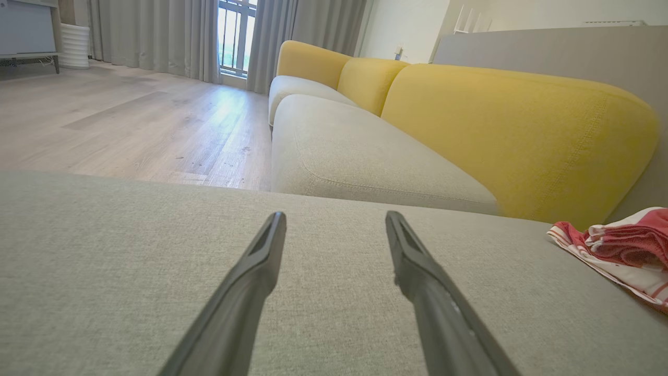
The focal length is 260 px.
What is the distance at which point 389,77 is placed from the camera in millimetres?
1541

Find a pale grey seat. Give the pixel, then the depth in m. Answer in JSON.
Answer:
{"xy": [354, 157], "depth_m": 0.588}

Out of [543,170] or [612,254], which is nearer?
[612,254]

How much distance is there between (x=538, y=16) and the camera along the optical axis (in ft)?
4.128

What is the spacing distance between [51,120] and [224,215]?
1.611 m

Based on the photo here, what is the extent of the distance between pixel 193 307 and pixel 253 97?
3146 mm

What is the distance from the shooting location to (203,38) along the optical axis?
2912mm

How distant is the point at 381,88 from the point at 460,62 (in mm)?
454

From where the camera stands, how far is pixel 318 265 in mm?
209

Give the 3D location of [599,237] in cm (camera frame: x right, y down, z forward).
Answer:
(36.2, 5.2, 33.0)

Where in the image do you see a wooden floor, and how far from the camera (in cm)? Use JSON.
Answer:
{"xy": [131, 120], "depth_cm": 141.0}

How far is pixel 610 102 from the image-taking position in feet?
1.769

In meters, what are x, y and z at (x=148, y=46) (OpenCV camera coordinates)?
(-2.108, -1.747, 2.812)

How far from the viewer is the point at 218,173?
1112 millimetres

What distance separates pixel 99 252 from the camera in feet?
0.568

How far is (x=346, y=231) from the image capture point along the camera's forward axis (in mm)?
270

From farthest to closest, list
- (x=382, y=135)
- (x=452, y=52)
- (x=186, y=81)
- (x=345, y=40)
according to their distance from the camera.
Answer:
(x=345, y=40), (x=186, y=81), (x=452, y=52), (x=382, y=135)

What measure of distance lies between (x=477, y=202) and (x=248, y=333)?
662 millimetres

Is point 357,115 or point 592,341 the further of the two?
point 357,115
